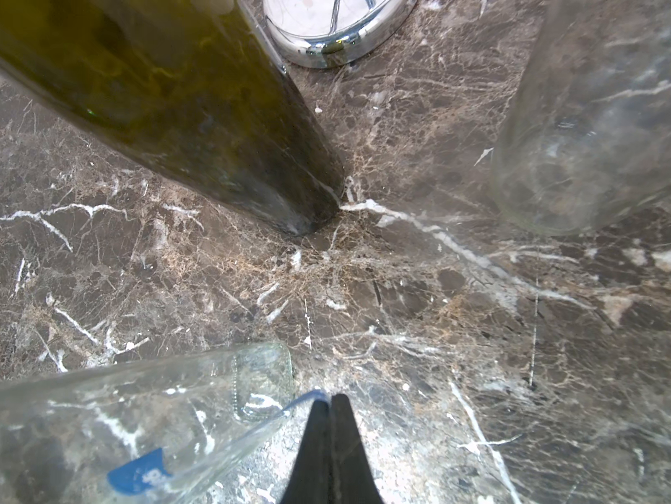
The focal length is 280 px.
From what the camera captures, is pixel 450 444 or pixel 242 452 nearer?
pixel 450 444

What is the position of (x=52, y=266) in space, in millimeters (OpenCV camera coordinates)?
(-325, 15, 316)

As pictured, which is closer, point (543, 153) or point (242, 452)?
point (543, 153)

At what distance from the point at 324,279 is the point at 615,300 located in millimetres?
173

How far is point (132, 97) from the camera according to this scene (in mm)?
83

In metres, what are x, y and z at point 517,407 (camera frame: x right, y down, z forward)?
(0.104, 0.083, 0.164)

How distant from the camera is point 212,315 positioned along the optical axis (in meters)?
0.238

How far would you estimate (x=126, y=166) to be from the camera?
306 mm

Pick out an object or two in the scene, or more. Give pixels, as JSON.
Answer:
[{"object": "label", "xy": [138, 474]}]

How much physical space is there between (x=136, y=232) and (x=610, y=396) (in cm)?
38.4

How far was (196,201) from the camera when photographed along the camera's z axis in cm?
26.6

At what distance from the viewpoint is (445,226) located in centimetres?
19.3

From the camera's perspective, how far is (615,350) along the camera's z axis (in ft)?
0.510

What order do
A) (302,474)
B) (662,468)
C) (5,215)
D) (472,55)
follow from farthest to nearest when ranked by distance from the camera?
(5,215) → (472,55) → (662,468) → (302,474)

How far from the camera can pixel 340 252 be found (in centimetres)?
21.3

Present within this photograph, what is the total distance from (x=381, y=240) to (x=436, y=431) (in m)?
0.118

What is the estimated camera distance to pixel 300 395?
203 mm

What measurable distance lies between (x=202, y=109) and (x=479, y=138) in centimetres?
17.9
